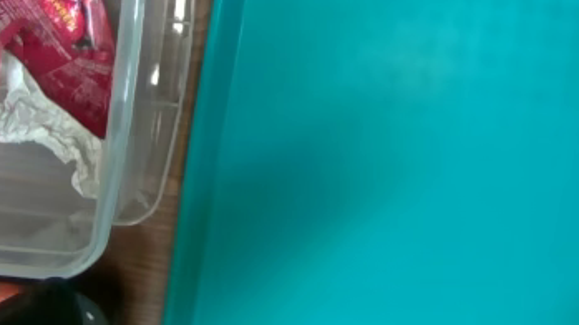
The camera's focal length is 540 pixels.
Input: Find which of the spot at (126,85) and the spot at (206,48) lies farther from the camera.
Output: spot at (206,48)
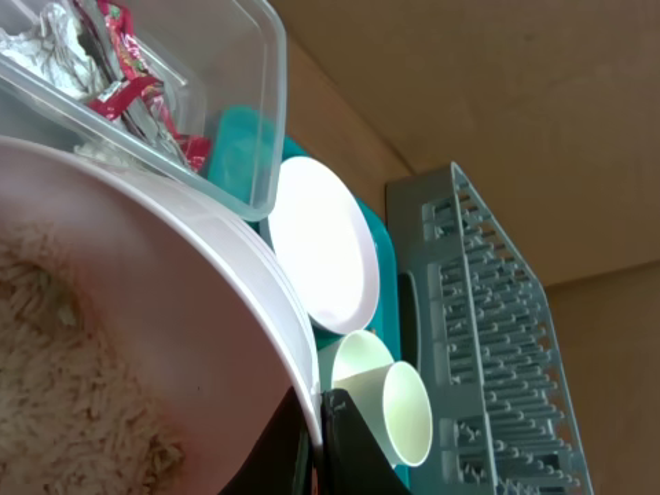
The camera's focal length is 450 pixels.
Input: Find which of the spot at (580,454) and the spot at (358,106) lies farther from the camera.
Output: spot at (580,454)
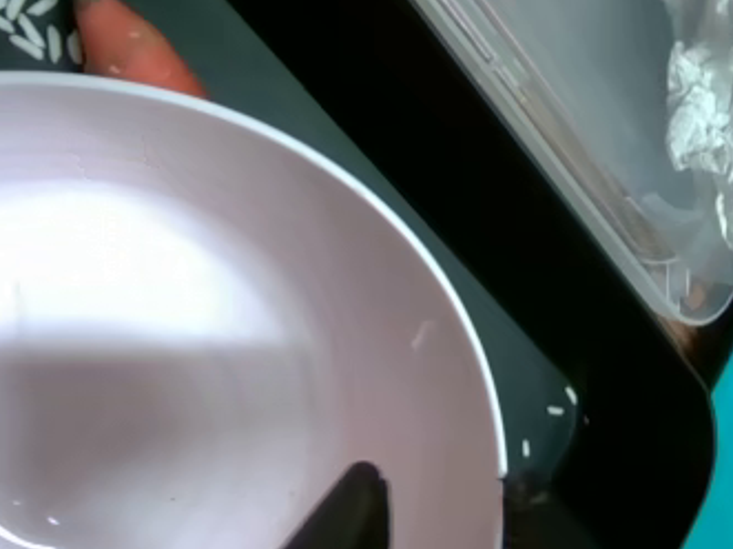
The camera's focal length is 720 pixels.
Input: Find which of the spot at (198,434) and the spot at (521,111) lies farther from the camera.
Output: spot at (521,111)
